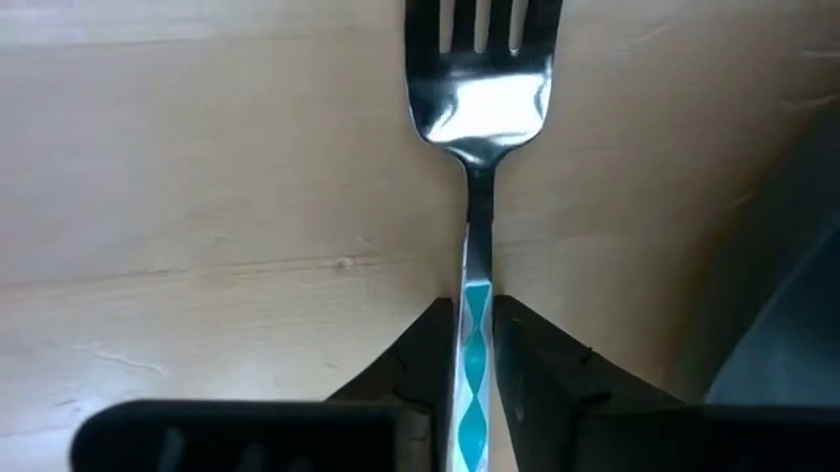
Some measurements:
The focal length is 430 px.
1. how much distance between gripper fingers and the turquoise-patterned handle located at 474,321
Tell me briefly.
Distance is 0.3 centimetres.
